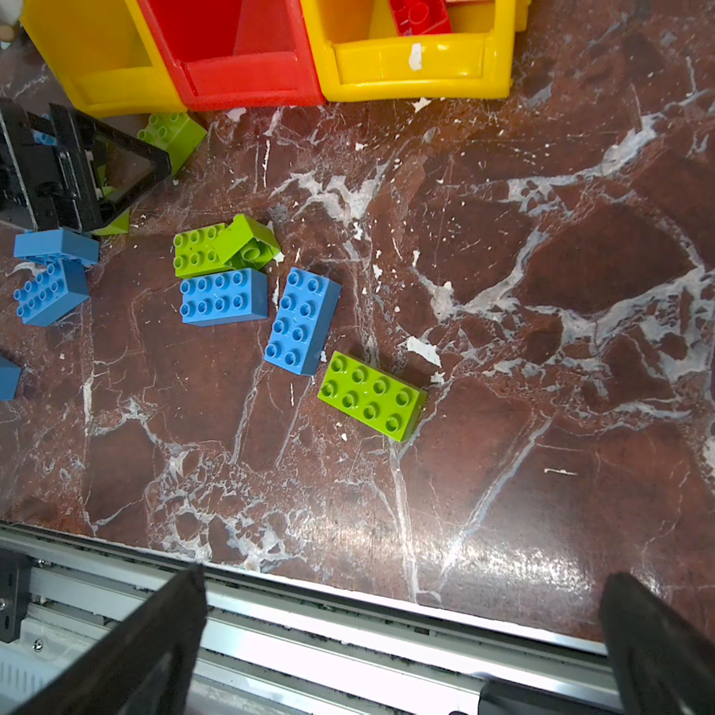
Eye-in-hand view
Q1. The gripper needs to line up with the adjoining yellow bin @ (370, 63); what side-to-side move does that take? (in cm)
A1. 1.3 cm to the left

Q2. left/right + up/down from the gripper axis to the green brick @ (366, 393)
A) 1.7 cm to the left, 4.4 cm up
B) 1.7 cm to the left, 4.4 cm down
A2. B) 1.7 cm to the left, 4.4 cm down

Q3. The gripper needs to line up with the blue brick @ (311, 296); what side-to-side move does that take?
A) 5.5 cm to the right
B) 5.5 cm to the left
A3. B) 5.5 cm to the left

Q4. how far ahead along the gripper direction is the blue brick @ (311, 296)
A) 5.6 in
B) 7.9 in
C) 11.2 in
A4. B) 7.9 in

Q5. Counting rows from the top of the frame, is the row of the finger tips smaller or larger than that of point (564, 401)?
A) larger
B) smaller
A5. A) larger

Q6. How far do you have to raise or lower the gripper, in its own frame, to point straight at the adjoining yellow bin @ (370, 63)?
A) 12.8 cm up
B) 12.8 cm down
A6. A) 12.8 cm up

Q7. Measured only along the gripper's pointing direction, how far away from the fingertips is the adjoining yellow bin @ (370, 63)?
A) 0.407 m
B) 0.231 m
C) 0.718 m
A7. B) 0.231 m

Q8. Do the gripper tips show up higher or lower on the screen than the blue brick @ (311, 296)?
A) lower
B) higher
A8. A) lower

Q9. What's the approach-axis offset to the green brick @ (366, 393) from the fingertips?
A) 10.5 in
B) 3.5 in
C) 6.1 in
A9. C) 6.1 in

